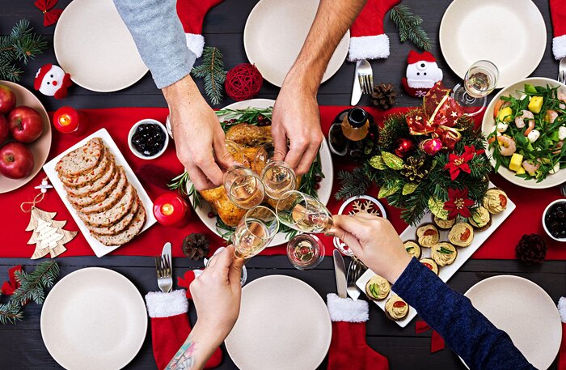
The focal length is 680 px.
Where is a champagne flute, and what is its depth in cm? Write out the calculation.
Position in the image: (274, 172)
Opposite edges: (259, 147), (285, 192)
Span in the image = √((285 - 259)² + (192 - 147)²) = 52 px
Real span ≈ 9.6 cm
Depth = focal length × real span / span in the image = 680 × 9.6 / 52 = 125.5 cm
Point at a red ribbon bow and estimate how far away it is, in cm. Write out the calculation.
Position in the image: (437, 116)
Opposite edges: (435, 84), (443, 146)
Span in the image = √((443 - 435)² + (146 - 84)²) = 63 px
Real span ≈ 12.4 cm
Depth = focal length × real span / span in the image = 680 × 12.4 / 63 = 133.8 cm
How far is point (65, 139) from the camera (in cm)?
159.5
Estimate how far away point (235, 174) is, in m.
1.260
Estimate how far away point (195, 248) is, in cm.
150.4
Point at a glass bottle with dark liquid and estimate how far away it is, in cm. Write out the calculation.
Position in the image: (350, 132)
Opposite edges: (337, 155), (363, 108)
Span in the image = √((363 - 337)² + (155 - 108)²) = 54 px
Real span ≈ 11.1 cm
Depth = focal length × real span / span in the image = 680 × 11.1 / 54 = 139.8 cm
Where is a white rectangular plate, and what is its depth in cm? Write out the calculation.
Position in the image: (443, 237)
Opposite edges: (373, 302), (514, 206)
Span in the image = √((514 - 373)² + (302 - 206)²) = 171 px
Real span ≈ 37.2 cm
Depth = focal length × real span / span in the image = 680 × 37.2 / 171 = 147.9 cm
